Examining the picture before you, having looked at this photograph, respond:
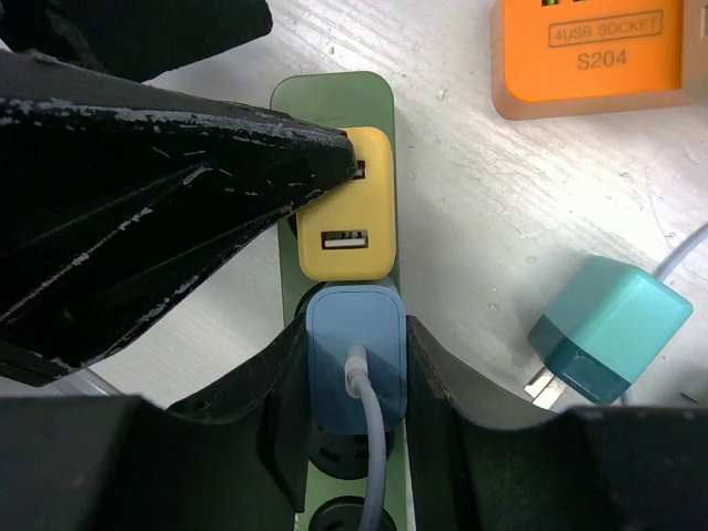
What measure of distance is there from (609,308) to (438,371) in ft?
0.264

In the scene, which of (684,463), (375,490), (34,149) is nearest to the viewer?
(684,463)

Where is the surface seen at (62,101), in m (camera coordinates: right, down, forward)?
(-0.043, -0.024, 0.065)

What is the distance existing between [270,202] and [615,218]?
0.462 feet

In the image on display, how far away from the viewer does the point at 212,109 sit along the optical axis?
0.276ft

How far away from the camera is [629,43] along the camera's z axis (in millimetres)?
135

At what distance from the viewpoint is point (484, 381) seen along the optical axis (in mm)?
88

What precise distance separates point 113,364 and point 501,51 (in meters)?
0.232

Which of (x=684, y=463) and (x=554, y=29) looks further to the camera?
(x=554, y=29)

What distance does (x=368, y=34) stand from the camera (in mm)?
180

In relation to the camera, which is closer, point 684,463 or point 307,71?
point 684,463

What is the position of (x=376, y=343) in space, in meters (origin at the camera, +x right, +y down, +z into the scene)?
(0.007, 0.023, 0.128)

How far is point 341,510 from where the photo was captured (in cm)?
17.0

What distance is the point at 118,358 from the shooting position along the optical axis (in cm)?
22.9

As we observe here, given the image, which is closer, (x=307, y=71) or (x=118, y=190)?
(x=118, y=190)

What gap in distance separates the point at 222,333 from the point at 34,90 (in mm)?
163

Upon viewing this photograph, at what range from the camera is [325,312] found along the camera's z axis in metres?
0.129

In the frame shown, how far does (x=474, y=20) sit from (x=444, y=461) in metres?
0.166

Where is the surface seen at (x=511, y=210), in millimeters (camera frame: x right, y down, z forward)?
(64, -23, 178)

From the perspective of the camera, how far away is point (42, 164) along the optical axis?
0.223ft

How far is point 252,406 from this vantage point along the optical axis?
0.073 m

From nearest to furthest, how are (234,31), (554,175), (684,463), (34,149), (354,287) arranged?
(684,463), (34,149), (354,287), (234,31), (554,175)
